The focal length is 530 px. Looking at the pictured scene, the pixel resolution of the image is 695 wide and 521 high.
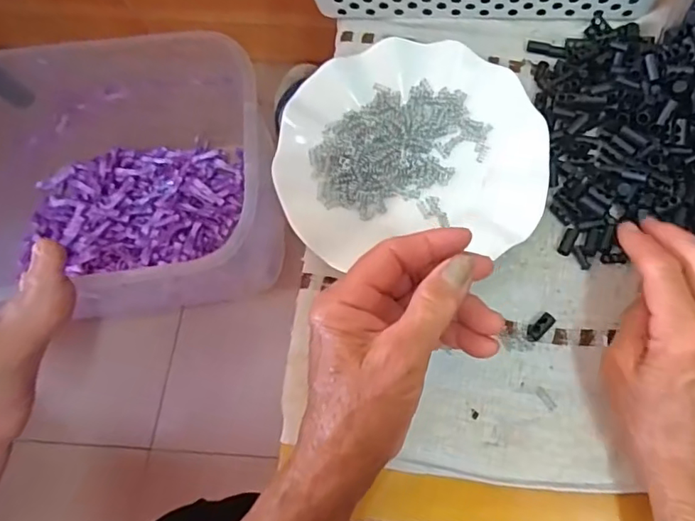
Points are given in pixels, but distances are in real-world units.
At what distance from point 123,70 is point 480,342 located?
0.89 meters

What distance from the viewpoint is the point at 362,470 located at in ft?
0.85

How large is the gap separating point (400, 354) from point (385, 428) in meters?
0.04

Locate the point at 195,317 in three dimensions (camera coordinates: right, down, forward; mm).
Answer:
(-230, 87, 909)

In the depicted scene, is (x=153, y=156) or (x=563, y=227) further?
(x=153, y=156)

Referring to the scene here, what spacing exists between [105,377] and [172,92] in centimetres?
48.5

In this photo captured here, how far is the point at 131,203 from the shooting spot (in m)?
0.90

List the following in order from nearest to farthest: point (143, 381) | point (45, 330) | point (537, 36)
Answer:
point (537, 36)
point (45, 330)
point (143, 381)

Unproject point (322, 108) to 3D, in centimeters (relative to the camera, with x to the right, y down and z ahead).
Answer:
(-1.5, -11.0, 38.4)

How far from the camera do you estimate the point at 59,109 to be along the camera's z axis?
3.303 feet

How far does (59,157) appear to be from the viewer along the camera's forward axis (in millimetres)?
1040

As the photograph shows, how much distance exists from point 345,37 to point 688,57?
10.11 inches

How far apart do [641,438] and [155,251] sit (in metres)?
0.78

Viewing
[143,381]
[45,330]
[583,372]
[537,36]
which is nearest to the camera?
[583,372]

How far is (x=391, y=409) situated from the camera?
25.1 cm

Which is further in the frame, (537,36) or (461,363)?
(537,36)

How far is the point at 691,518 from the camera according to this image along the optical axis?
240 millimetres

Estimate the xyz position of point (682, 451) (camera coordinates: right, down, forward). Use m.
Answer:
(0.164, 0.095, 0.240)

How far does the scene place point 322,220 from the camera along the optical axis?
1.194ft

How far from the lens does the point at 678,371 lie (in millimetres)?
239

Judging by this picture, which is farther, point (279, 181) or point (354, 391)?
point (279, 181)

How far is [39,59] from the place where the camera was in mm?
922

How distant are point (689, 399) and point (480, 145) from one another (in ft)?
0.70
